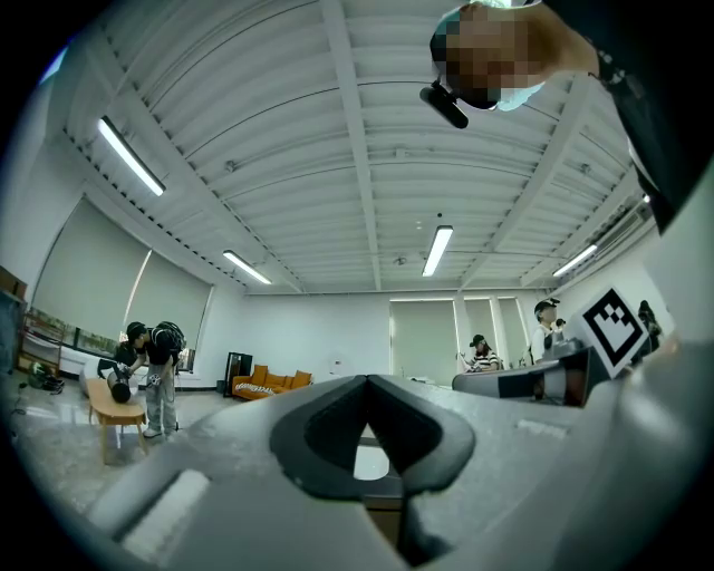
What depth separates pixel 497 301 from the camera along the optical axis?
3.236 meters

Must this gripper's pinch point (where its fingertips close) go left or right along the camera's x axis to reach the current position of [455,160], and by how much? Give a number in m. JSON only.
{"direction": "right", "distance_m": 0.834}

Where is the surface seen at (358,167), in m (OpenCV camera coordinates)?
(-0.026, -1.025, 1.224)

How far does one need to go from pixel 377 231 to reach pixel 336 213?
1.934ft

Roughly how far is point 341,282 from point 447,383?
3025 millimetres

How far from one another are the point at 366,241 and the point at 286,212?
114.3cm

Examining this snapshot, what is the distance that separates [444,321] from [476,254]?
1.545 meters

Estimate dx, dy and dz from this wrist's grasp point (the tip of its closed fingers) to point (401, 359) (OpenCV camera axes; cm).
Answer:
(76.8, 132.5, 302.5)

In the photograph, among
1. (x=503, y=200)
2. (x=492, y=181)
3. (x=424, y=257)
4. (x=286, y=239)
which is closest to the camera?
(x=492, y=181)

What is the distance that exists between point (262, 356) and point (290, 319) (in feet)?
3.609

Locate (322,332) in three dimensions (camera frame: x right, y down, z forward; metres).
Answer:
(-0.830, 0.923, 3.491)

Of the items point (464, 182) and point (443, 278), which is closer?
point (464, 182)

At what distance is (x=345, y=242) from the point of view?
2.387 metres

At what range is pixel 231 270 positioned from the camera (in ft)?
10.529

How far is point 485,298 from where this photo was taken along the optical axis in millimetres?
3357

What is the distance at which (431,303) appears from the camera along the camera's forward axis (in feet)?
11.517

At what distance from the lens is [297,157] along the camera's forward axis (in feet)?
4.026

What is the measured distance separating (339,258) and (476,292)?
10.243 feet

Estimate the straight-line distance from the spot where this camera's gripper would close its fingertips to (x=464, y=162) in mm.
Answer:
1863

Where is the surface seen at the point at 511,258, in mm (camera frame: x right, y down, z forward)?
(2682, -573, 2398)

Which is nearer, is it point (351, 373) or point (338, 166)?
point (338, 166)

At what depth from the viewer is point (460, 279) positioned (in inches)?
128.67

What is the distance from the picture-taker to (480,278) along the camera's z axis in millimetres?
3197

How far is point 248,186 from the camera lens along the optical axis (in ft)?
4.755

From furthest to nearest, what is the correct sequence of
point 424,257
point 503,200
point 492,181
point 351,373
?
1. point 351,373
2. point 424,257
3. point 503,200
4. point 492,181

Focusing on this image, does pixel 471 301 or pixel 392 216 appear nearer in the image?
pixel 392 216

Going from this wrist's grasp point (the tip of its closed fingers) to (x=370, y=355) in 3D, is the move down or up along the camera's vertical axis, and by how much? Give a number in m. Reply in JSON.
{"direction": "down", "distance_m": 1.241}
